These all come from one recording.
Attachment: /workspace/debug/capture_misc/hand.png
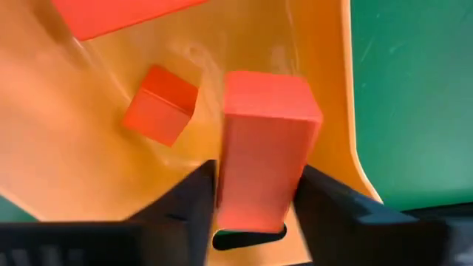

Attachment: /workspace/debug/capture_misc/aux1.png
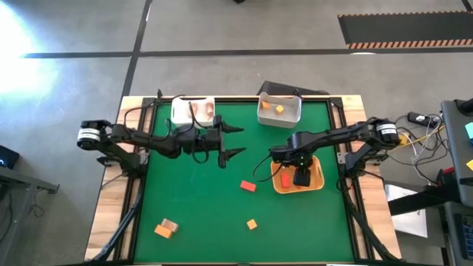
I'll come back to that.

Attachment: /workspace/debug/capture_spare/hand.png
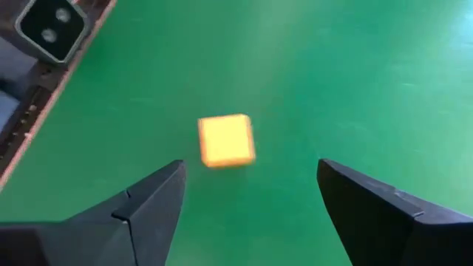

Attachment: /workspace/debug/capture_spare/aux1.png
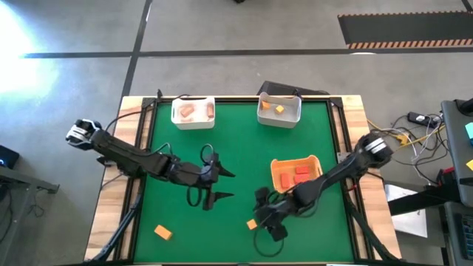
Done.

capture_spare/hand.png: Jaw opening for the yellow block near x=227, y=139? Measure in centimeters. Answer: The yellow block near x=227, y=139 is roughly 3.3 centimeters across.
